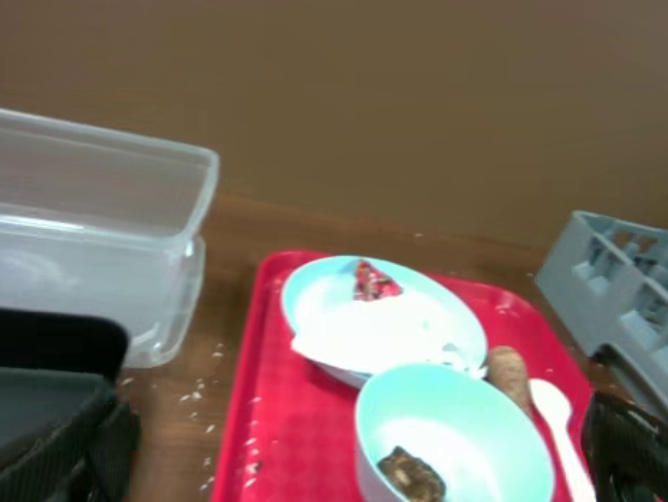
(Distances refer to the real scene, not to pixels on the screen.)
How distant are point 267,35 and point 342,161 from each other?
0.170 meters

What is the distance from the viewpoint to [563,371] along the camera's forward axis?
41.5cm

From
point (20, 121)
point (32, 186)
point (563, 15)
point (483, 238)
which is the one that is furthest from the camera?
point (483, 238)

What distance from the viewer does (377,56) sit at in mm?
541

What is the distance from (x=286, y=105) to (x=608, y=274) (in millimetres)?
407

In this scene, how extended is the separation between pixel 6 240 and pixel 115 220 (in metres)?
0.185

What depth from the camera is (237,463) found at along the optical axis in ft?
0.910

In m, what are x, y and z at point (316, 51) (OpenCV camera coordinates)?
(-0.019, -0.229, 0.534)

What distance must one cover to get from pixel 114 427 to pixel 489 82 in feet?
1.901

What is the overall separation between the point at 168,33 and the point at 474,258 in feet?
1.479

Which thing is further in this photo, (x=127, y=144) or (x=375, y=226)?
(x=375, y=226)

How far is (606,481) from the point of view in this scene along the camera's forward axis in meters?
0.083

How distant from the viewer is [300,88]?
0.553 m

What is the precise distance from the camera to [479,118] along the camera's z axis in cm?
58.3

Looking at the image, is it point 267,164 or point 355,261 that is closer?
point 355,261

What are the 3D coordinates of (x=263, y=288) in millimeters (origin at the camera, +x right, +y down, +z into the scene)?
(-63, 34, 429)

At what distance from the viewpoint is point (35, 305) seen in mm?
312

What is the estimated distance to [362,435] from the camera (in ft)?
0.882

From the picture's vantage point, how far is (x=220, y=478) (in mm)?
255

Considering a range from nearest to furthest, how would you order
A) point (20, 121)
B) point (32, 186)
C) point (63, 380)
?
point (63, 380) < point (20, 121) < point (32, 186)

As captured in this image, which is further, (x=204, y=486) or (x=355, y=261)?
(x=355, y=261)

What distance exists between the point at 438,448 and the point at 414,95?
414 mm

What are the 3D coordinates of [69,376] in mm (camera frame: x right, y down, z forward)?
(-169, 80, 306)
